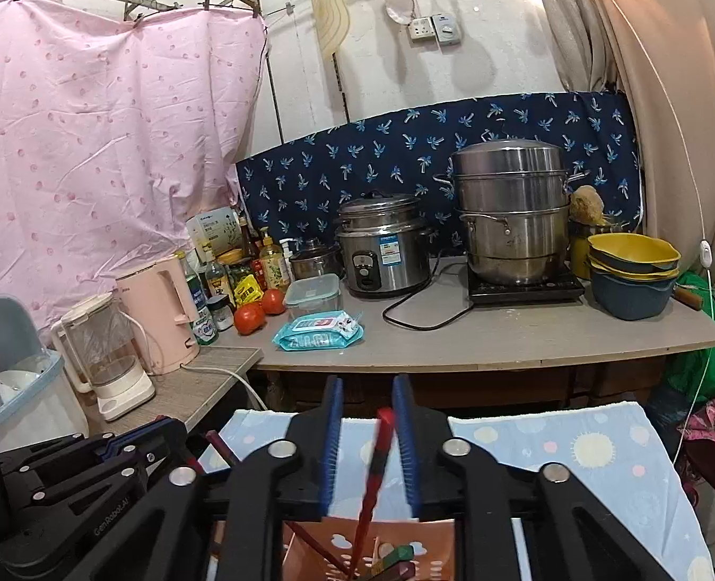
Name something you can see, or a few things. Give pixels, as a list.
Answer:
- red chopstick (376, 479)

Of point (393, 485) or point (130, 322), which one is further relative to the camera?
point (130, 322)

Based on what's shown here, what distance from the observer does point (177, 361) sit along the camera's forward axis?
656 millimetres

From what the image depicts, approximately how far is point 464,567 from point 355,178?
112.3cm

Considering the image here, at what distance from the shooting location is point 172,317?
2.128 feet

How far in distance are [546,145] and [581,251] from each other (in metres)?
0.323

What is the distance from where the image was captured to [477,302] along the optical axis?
0.724 m

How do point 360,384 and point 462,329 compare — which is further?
point 360,384

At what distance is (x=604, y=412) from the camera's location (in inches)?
14.35

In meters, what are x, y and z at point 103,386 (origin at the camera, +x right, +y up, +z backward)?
(-0.524, -0.188, -0.505)

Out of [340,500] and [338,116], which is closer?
[340,500]

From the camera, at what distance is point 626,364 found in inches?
21.02

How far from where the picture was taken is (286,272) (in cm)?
110.2

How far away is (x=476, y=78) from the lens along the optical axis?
91.7cm

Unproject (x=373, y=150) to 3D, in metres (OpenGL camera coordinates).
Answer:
(0.049, 0.460, -1.017)

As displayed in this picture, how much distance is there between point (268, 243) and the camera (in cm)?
105.5

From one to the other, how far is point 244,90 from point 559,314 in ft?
4.236

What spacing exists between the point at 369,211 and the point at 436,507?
81.0 cm
